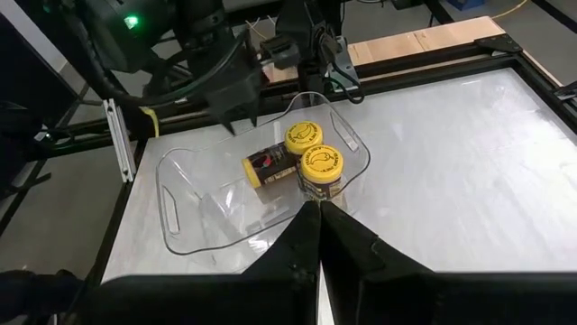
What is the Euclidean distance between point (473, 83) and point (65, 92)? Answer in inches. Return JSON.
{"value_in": 109.7}
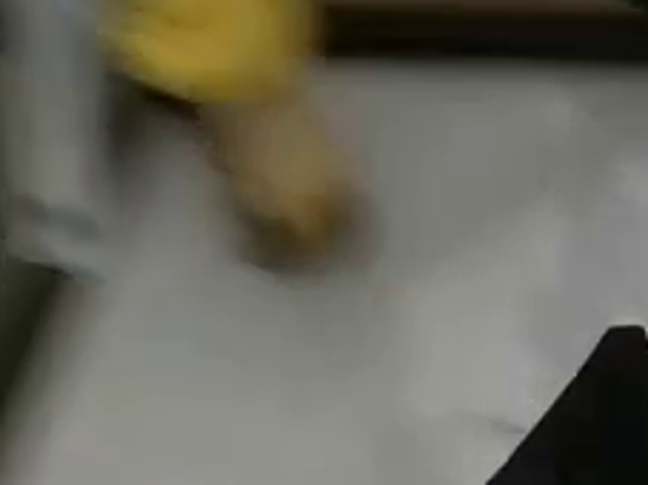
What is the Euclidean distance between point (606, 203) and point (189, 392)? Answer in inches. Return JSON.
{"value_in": 6.1}
